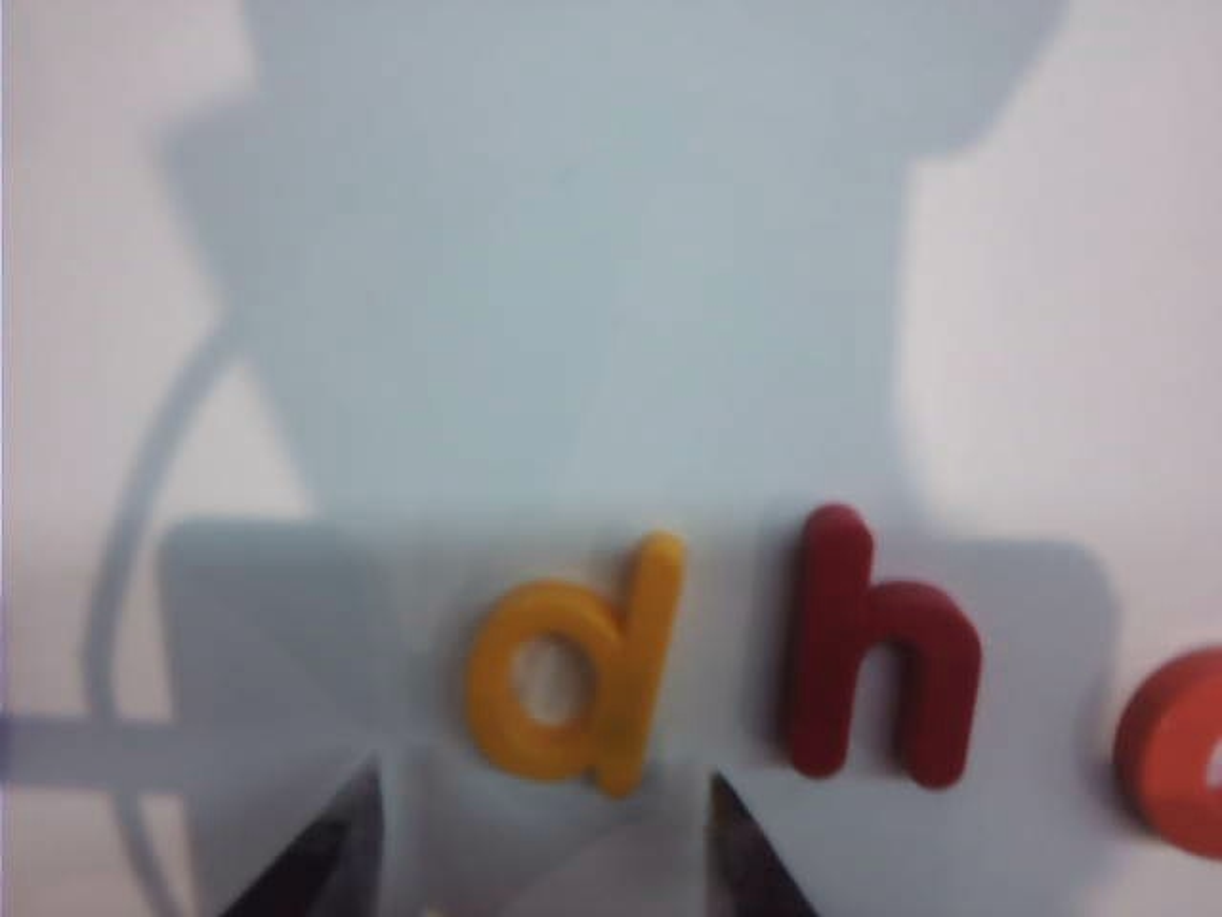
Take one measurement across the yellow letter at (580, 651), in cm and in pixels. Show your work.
Physical size ≈ 2.2 cm
Edge pixels: (482, 630), (662, 669)
Size in pixels = sqrt((662 - 482)^2 + (669 - 630)^2) = 184 px
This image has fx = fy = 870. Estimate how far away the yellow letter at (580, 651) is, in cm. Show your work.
Distance from the camera = focal length * physical size / size in pixels = 870 * 2.2 / 184 = 10.4 cm
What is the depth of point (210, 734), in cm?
11.2
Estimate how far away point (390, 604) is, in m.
0.107
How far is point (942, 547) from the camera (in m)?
0.102
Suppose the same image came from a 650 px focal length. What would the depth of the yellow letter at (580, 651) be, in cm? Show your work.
Distance from the camera = focal length * physical size / size in pixels = 650 * 2.2 / 184 = 7.8 cm
